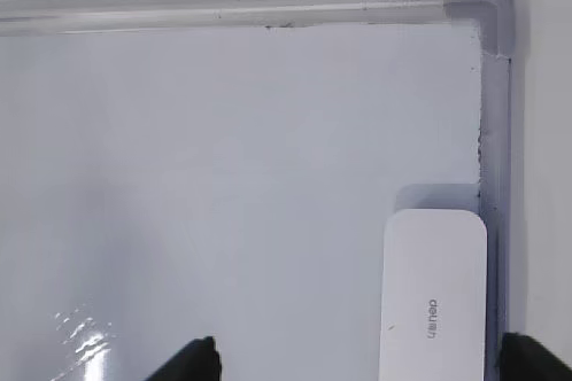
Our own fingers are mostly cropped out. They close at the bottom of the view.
Query: Could you tell me how far to the left or right the eraser at (434, 320) is from the fingers (centimeters)? Reply in plain English.
Result: The off-center distance of the eraser at (434, 320) from the gripper centerline is 4.9 cm to the right.
Query: right of the claw: the frame rail at (494, 172)?
Result: Yes
Query: Teleop check — nudging the hand 12 cm forward, would it still be short of the eraser at (434, 320)?
Result: Yes
